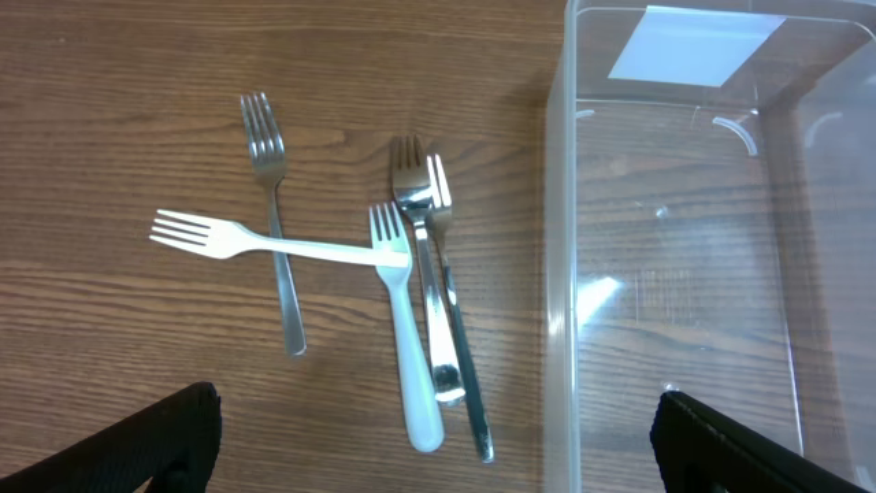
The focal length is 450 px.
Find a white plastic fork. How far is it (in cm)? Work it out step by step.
Pixel: (216, 238)
Opposite edges: (152, 227), (372, 265)
Size in the image = √((372 - 152)² + (265 - 227)²) = 223 px
True size ≈ 15.9 cm
Distance from the camera = focal length · true size / size in the image = 450 · 15.9 / 223 = 32.1 cm
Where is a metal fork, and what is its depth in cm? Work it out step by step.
Pixel: (412, 186)
Opposite edges: (402, 138), (457, 402)
Size in the image = √((457 - 402)² + (402 - 138)²) = 270 px
True size ≈ 18.7 cm
Distance from the camera = focal length · true size / size in the image = 450 · 18.7 / 270 = 31.2 cm
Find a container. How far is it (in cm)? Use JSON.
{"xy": [709, 137], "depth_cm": 32.8}
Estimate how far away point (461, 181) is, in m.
0.320
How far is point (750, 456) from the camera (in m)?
0.067
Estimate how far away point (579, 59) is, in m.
0.291
